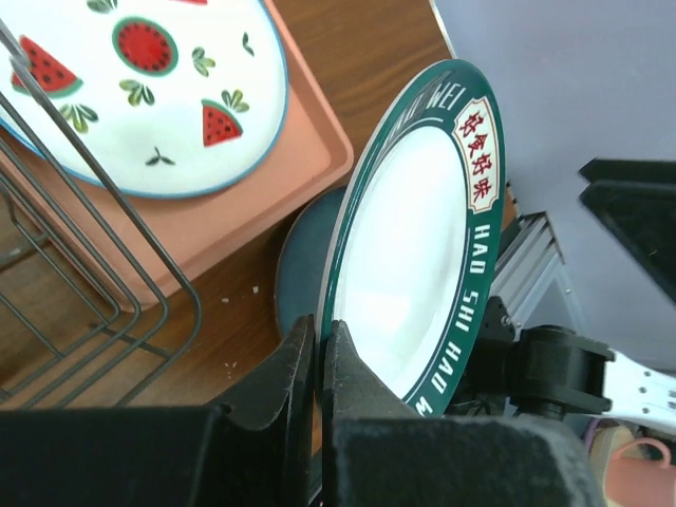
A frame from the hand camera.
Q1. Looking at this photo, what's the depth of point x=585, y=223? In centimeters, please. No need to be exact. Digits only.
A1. 62

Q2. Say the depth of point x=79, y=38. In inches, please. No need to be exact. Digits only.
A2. 10

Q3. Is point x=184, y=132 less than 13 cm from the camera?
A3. No.

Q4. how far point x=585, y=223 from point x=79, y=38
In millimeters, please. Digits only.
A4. 648

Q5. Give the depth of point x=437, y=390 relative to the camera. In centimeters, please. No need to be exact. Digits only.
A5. 25

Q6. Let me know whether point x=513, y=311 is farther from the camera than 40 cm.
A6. Yes.

